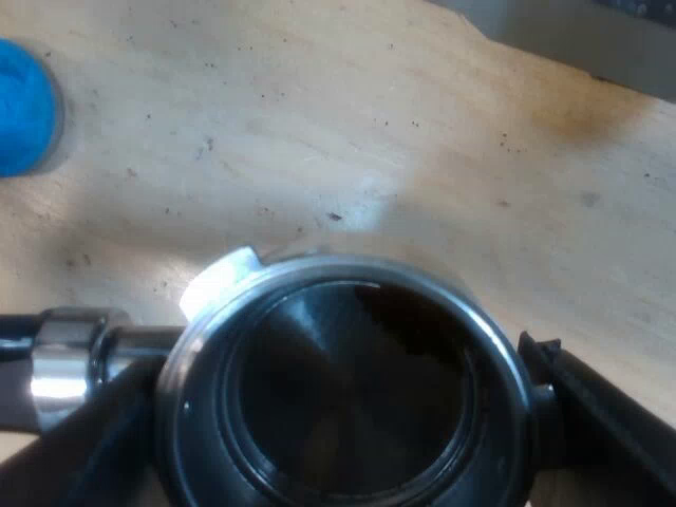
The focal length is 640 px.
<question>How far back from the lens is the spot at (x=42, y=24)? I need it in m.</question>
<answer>0.238 meters</answer>
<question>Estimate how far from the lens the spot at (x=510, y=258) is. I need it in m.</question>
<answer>0.217 meters</answer>
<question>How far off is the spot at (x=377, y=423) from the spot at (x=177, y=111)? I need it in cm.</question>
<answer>15.4 centimeters</answer>
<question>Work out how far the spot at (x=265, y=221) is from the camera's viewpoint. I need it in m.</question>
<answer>0.232 meters</answer>
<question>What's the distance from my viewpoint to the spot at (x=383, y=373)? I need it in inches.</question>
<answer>4.8 inches</answer>
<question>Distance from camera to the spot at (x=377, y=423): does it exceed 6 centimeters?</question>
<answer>Yes</answer>
